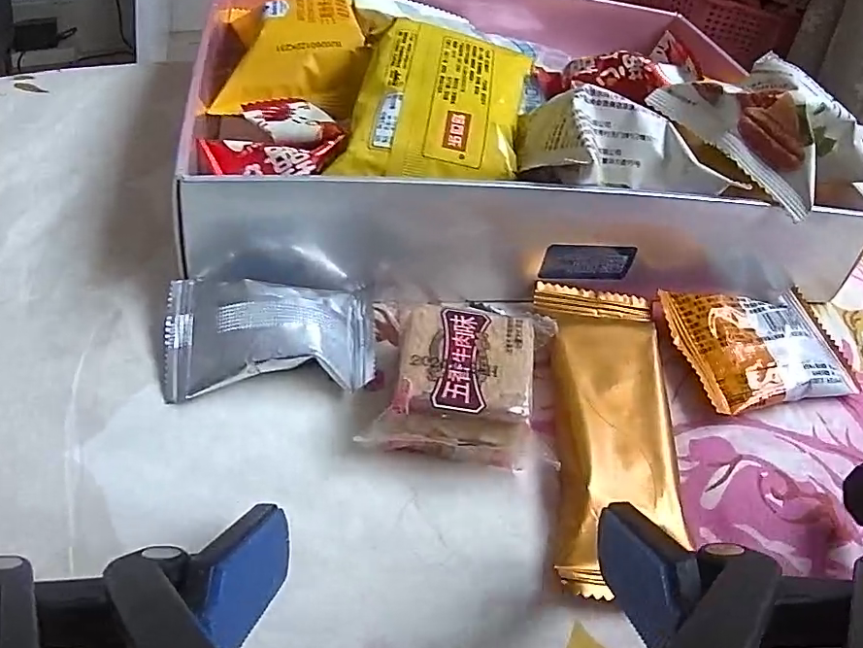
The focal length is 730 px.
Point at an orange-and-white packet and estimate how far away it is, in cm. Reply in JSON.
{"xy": [755, 350], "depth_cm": 22.2}
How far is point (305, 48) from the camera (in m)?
0.251
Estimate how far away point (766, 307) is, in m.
0.236
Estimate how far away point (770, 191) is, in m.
0.221
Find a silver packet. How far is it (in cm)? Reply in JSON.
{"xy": [265, 340], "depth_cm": 19.0}
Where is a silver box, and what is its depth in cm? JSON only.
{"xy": [449, 233], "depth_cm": 20.8}
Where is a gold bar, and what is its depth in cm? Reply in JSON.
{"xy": [614, 427], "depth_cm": 19.3}
